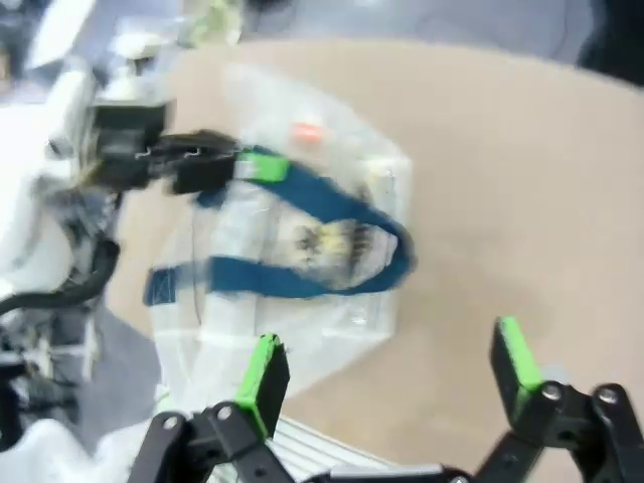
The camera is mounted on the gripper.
dist the point at (233, 31) to the point at (391, 146) (meters) = 1.717
the point at (354, 51) camera distance (meters) = 0.512
point-to-point distance the point at (512, 408)–the point at (555, 55) (meters) = 1.706
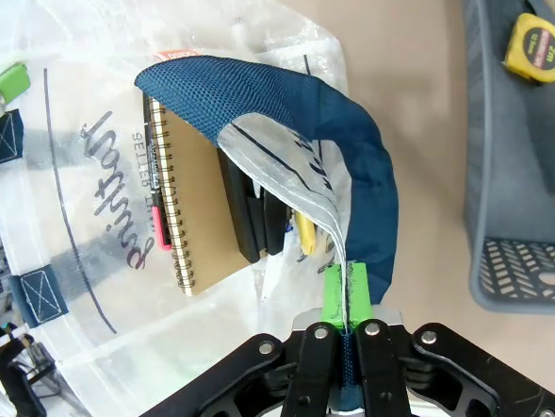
dist the spiral notebook near (197, 212) to the point at (519, 133) (meters) = 0.325
the spiral notebook near (197, 212) camera distance (meters) = 0.278
point-to-point distance the pink pen near (161, 225)–the point at (438, 237) (meters) = 0.274
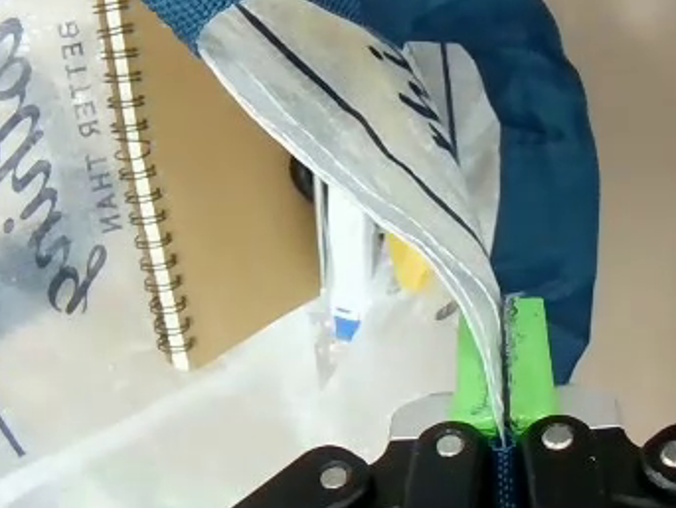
dist the point at (93, 143) to the point at (653, 131) (meters) = 0.253
the point at (190, 62) camera distance (meters) = 0.264
point-to-point distance the point at (663, 208)–the point at (190, 62) (meters) = 0.233
